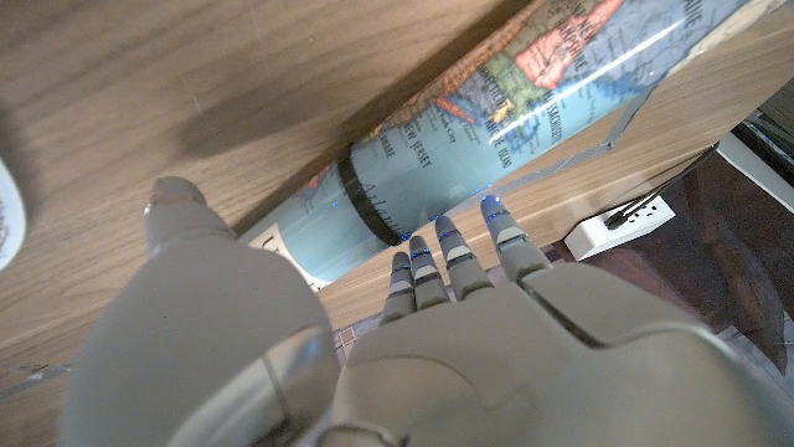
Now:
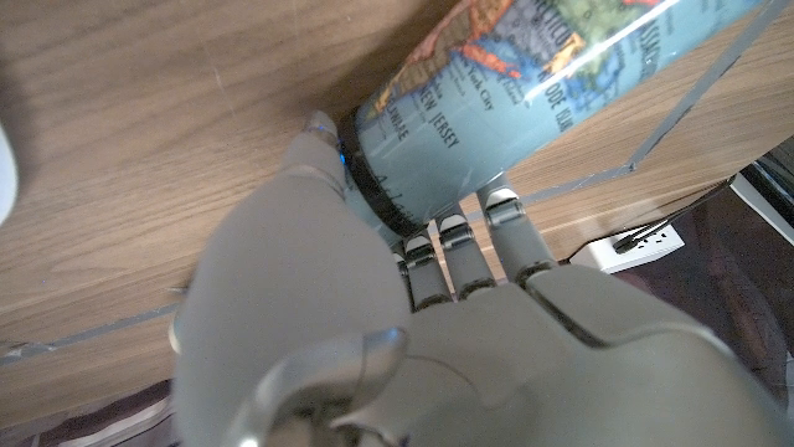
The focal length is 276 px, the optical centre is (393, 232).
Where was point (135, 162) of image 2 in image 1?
[130, 188]
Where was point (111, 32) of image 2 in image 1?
[96, 76]
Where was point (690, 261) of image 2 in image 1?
[682, 230]
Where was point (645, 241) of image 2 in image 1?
[636, 215]
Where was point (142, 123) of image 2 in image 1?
[132, 152]
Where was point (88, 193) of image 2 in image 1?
[90, 220]
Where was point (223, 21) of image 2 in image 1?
[196, 55]
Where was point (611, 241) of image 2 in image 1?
[602, 218]
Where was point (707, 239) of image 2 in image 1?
[698, 206]
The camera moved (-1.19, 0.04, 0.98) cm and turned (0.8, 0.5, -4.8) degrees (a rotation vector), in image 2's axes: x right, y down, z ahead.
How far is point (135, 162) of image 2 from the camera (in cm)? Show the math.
In image 1: (130, 188)
Lens distortion: small
Without the rotation = (130, 188) rotated by (-0.8, -0.5, 4.8) degrees = (131, 170)
Shift in y = 170 - 162 = 8 px, too small to triangulate
Depth by eye ≈ 13.1 cm
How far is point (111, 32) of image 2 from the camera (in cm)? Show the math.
In image 1: (96, 76)
Lens distortion: small, but non-square pixels can throw off triangulation
Depth by eye ≈ 9.2 cm
